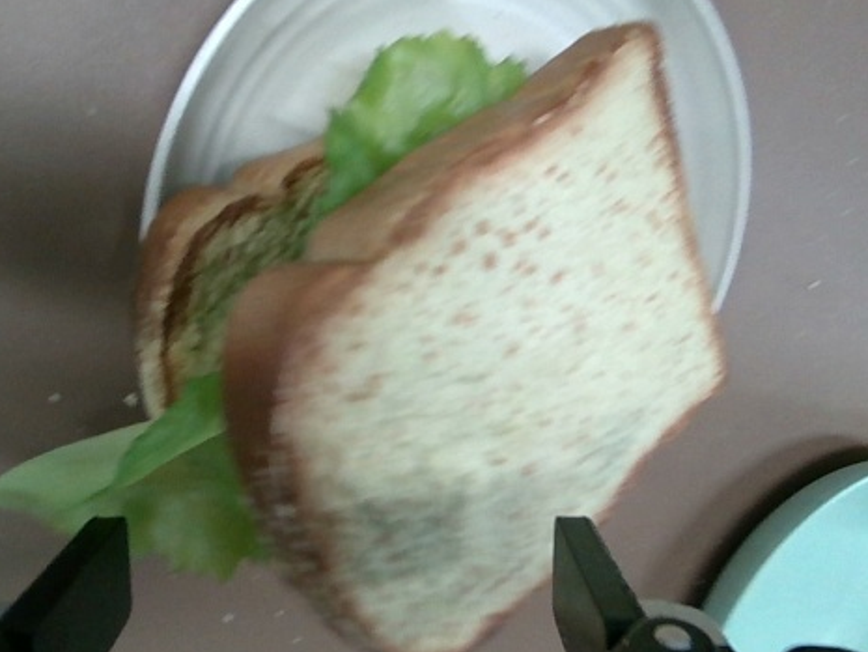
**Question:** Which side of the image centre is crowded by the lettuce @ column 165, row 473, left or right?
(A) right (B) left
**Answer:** (B)

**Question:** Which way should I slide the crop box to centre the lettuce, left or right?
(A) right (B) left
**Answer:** (B)

